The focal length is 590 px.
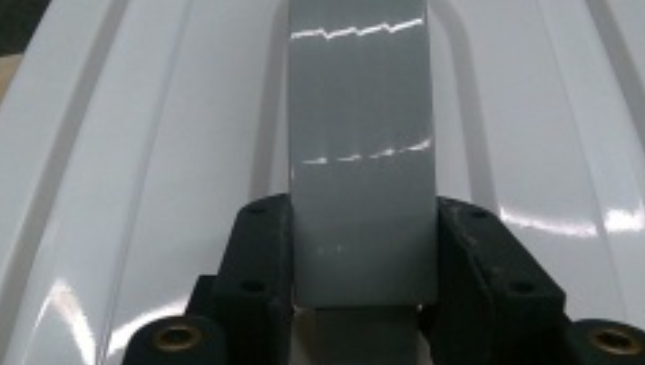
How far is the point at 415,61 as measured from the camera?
0.400 feet

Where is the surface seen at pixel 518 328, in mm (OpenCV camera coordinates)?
(26, 19, 77)

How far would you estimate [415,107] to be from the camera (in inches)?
4.61

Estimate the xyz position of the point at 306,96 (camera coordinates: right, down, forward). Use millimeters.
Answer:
(-3, -17, 121)

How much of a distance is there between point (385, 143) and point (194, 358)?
0.204ft

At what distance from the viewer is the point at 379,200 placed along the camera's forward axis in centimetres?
11.2

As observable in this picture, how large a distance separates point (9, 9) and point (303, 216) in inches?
60.94

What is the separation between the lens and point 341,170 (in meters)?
0.11

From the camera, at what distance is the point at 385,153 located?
0.374ft

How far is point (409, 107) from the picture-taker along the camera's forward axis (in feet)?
0.38

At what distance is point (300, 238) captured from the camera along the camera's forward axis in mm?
115

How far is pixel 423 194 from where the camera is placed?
113 mm

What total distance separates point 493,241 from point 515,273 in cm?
1.1

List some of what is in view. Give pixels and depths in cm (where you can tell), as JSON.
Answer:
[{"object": "grey handle", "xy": [360, 148], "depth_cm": 11.5}, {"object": "lid", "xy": [74, 205]}]
